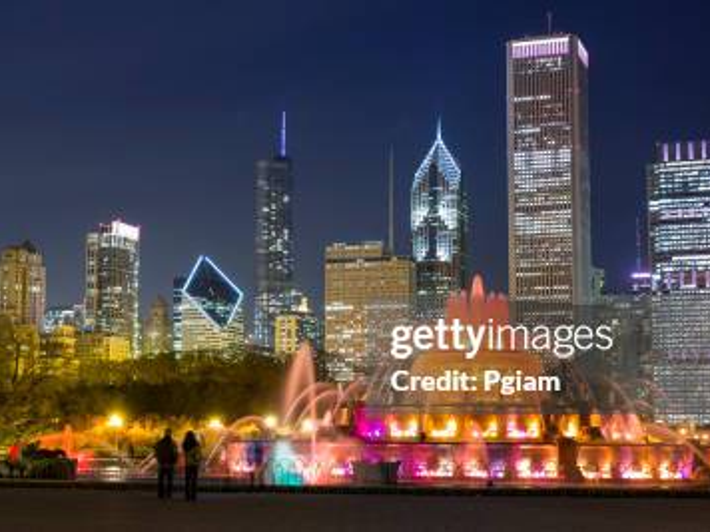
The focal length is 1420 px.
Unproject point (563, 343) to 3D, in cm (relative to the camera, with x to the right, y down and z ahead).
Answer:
(981, 367, 6765)

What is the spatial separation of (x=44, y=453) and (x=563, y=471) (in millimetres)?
18752

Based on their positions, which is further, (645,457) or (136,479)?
(645,457)

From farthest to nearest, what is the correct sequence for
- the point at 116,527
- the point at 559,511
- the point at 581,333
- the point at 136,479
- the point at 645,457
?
the point at 581,333 → the point at 645,457 → the point at 136,479 → the point at 559,511 → the point at 116,527

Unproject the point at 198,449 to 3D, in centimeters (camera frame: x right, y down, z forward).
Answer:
(-378, 444, 3407)

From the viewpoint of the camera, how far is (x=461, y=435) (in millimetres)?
60077

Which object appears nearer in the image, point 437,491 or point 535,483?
point 437,491

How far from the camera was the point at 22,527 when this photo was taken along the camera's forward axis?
2455 cm

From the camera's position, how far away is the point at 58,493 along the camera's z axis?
35381 mm

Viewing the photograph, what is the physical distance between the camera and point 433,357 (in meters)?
65.0

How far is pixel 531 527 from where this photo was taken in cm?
2671

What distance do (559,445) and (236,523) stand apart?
89.0 feet

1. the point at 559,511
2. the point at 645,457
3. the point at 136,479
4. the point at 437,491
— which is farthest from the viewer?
the point at 645,457

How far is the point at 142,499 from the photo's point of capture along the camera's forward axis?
1314 inches

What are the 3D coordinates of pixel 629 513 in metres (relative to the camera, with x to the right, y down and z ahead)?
(5.90, 5.33, 31.01)

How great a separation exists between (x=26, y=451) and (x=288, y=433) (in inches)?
818

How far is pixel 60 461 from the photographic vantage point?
143 ft

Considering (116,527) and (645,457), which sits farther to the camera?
(645,457)

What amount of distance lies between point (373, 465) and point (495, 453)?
7.79 metres

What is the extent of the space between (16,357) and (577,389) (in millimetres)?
30481

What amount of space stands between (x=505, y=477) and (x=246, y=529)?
90.4 ft

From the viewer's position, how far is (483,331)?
65.7m

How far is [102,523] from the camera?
2585 centimetres
